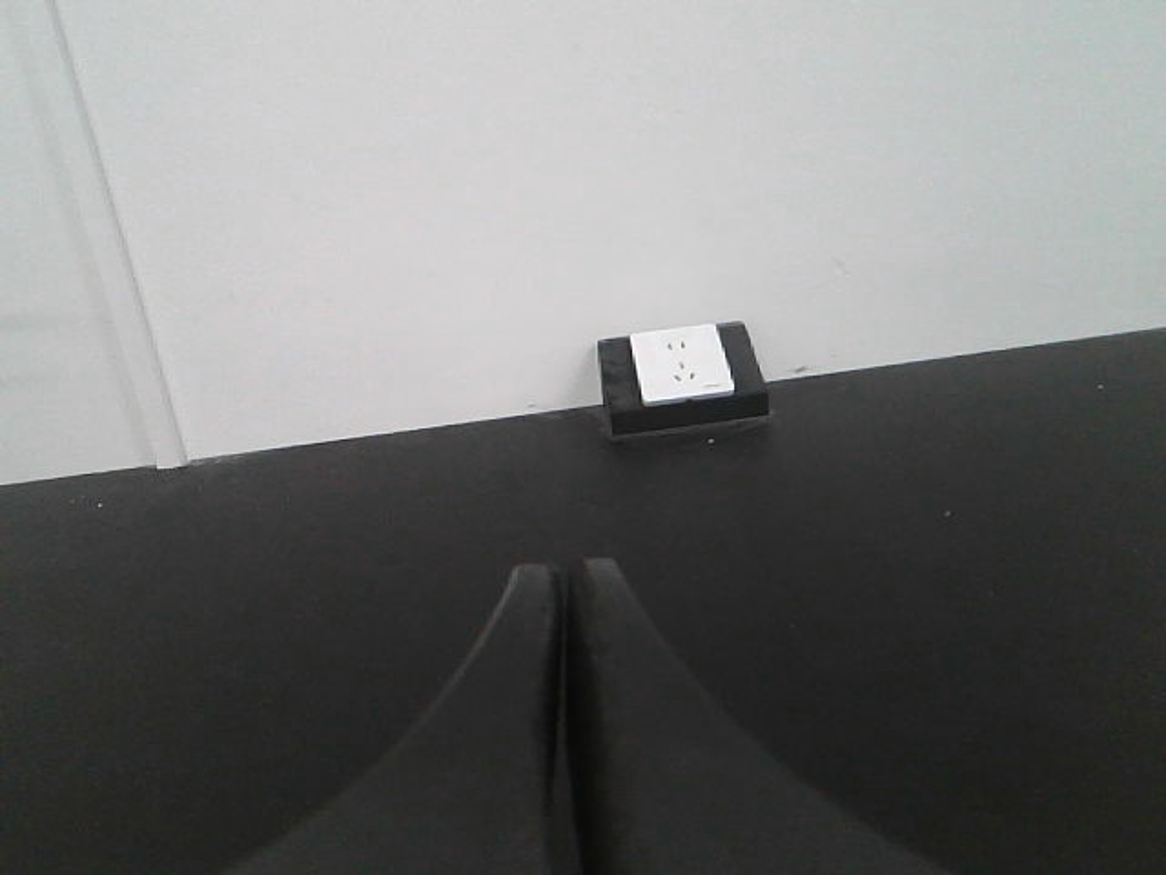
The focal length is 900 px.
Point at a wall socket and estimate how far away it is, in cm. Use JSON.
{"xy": [682, 365], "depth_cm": 84.3}
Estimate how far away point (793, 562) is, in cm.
58.1
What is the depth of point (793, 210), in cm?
85.2
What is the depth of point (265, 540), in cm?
69.6
